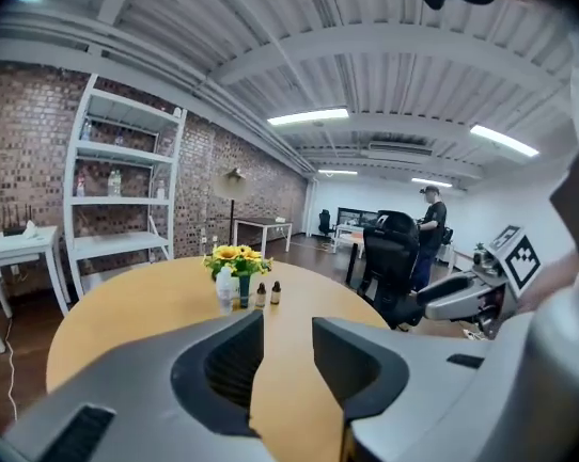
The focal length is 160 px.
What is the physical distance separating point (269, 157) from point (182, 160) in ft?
7.819

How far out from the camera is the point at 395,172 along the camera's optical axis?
465.9 cm

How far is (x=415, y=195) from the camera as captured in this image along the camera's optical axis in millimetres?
4586

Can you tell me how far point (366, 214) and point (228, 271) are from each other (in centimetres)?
564.1

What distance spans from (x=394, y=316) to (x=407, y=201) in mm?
5193

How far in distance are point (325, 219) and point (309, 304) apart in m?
5.329

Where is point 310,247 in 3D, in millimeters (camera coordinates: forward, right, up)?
(4793, 626, -479)

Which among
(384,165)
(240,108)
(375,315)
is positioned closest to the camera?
(375,315)

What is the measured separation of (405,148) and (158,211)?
15.467ft

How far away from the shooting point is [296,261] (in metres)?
3.320

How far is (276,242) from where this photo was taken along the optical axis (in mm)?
4647

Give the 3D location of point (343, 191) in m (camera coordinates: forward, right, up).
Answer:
(5.563, 1.933, 1.418)

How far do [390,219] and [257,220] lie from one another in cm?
273.0

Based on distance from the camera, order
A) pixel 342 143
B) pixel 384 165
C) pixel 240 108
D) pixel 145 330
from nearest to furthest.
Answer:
pixel 145 330 → pixel 240 108 → pixel 342 143 → pixel 384 165

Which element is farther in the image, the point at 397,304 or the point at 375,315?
the point at 397,304

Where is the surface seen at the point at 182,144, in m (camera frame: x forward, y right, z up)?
(1.893, -1.531, 1.255)

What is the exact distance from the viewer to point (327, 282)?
0.745m

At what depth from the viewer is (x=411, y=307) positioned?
981 mm

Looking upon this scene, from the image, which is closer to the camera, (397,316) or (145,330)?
(145,330)

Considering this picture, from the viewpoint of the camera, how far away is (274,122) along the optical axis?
222.1cm

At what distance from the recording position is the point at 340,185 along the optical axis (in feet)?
18.353

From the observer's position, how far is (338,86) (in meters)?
1.959

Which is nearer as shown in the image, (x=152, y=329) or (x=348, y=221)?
(x=152, y=329)
